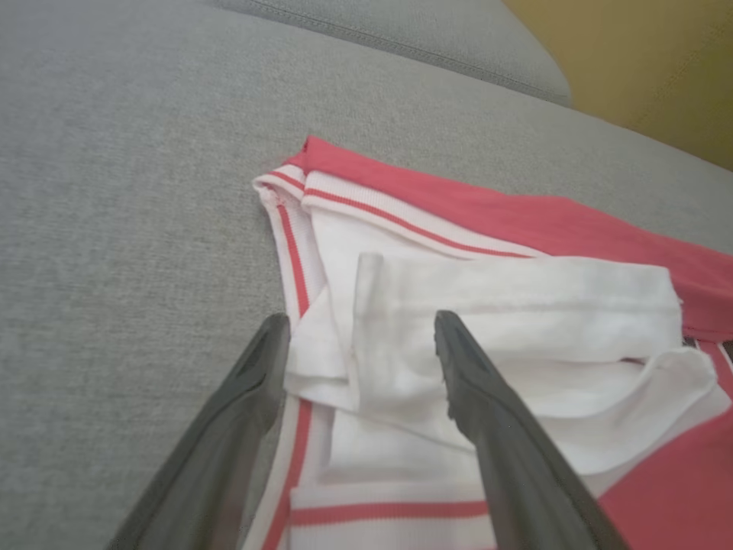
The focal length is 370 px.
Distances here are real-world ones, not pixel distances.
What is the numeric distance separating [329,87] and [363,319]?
17.8 centimetres

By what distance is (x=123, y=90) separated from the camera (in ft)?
0.556

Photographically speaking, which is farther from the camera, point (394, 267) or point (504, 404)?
point (394, 267)

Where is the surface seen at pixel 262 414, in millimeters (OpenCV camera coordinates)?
(-22, 30, 78)

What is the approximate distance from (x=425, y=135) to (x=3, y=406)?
0.710 ft

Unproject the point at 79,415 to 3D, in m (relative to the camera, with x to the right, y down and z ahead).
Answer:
(-0.074, 0.036, 0.091)

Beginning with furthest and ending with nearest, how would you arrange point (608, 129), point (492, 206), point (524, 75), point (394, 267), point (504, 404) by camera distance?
point (524, 75) > point (608, 129) > point (492, 206) > point (394, 267) > point (504, 404)

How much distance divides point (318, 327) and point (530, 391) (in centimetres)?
7.0

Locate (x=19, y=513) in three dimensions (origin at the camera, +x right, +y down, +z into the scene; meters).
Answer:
(-0.079, 0.055, 0.077)

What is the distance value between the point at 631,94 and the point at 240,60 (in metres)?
0.595

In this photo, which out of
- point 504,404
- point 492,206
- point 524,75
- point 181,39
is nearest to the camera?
point 504,404

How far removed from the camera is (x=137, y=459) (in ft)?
0.294

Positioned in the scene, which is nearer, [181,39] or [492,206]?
[492,206]

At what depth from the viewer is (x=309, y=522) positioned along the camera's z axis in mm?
85

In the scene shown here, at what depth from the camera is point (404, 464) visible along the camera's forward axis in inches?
3.85

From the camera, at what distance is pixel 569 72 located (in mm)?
660

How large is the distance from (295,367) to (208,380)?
2.5 centimetres

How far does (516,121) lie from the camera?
279mm

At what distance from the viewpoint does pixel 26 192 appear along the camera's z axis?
122 millimetres

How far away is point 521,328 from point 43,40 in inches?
10.16

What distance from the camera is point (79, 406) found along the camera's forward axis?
0.301 ft

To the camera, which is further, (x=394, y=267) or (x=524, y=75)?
(x=524, y=75)

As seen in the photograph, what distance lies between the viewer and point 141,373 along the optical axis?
100mm
